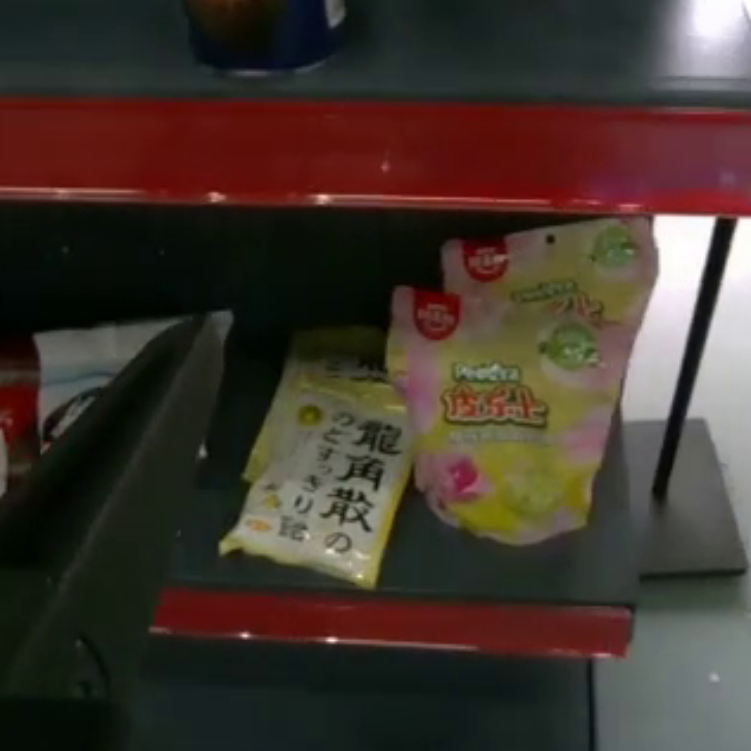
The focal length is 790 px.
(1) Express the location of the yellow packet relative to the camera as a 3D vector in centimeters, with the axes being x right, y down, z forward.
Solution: (-11.3, 10.2, 65.6)
